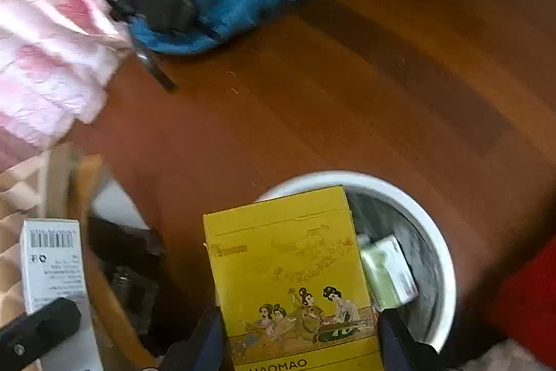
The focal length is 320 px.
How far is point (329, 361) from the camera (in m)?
0.11
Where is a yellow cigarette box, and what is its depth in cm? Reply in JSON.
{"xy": [299, 315], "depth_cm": 11.3}
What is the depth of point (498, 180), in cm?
52.6
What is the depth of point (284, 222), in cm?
11.9
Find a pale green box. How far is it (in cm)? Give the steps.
Pixel: (388, 269)
Endpoints: (376, 241), (399, 306)
Apparent size = sqrt((399 - 376)^2 + (306 - 241)^2) = 69 px
Physical size: about 8.9 cm
Distance = focal length * physical size / apparent size = 320 * 8.9 / 69 = 41.3 cm
